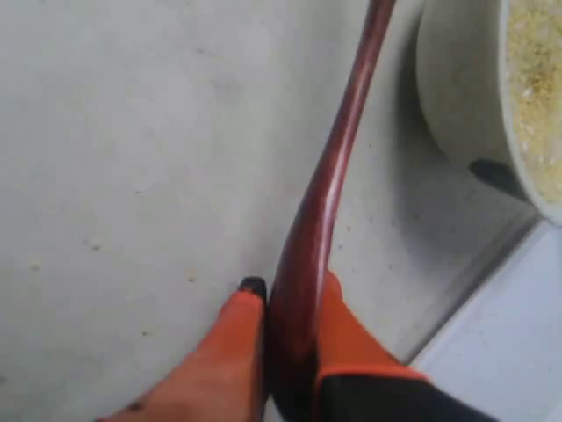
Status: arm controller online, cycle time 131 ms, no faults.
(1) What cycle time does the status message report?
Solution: The reported cycle time is 131 ms.
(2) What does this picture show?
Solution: It shows a gripper with orange fingers around a dark red-brown utensil, next to a pale bowl on a light grey surface.
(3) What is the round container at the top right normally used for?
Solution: Holding food.
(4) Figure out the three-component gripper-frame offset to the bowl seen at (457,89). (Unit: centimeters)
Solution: 5.5 cm to the right, 5.6 cm up, 3.8 cm forward
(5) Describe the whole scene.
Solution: Orange and black gripper fingers at the bottom are around a long, glossy, dark red-brown utensil that looks like a spoon. A pale round bowl with something yellowish inside is at the top right, and a flat white object is at the lower right. They are on or above a light grey surface with small specks.
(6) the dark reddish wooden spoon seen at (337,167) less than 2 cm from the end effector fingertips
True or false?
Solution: false
